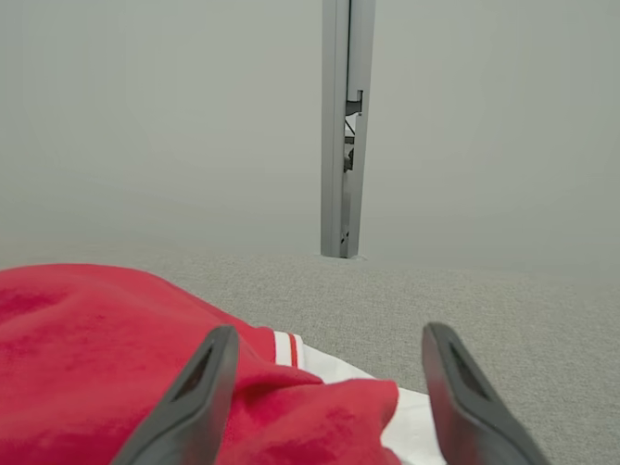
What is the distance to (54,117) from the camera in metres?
0.621

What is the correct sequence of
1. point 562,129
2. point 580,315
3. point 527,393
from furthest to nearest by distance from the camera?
point 562,129
point 580,315
point 527,393

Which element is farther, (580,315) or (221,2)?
(221,2)

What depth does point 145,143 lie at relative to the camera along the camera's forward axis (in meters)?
0.616

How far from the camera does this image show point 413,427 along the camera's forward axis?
0.751 feet

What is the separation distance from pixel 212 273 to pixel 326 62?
302 mm

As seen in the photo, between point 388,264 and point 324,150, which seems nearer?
point 388,264

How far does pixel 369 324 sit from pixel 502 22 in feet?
1.277

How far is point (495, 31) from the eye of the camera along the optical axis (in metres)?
0.515

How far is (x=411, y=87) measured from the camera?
0.548 m

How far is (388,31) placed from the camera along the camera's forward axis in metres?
0.531

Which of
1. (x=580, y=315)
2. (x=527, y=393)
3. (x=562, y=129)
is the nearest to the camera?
(x=527, y=393)

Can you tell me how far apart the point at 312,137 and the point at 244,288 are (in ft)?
0.892

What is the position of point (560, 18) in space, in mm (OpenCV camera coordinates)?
(274, -234, 501)

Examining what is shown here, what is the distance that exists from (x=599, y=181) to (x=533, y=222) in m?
0.090

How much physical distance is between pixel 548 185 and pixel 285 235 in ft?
1.121

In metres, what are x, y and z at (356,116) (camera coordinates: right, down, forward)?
(0.057, -0.142, 0.570)

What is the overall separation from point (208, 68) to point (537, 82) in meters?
0.390

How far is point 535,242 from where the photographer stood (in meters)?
0.590

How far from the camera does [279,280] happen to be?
0.385 m

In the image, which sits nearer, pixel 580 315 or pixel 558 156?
pixel 580 315

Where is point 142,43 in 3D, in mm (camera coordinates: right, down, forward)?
(-205, -230, 572)

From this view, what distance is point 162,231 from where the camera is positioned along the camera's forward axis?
0.654 metres
